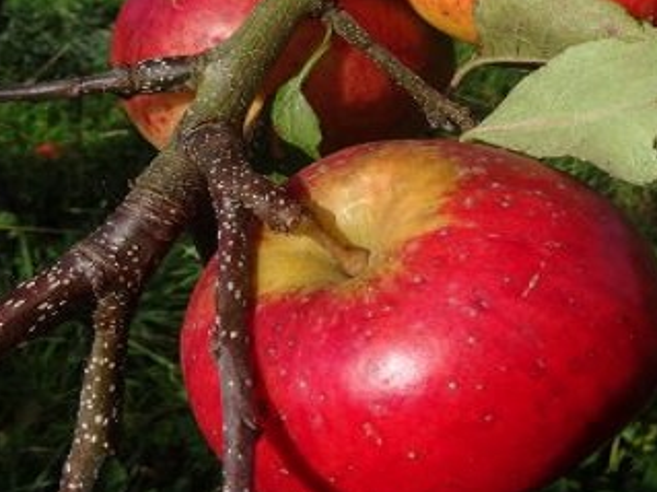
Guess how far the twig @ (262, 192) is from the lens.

roughly 0.261 m

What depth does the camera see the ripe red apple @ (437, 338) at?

roughly 0.265 m

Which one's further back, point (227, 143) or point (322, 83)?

point (322, 83)

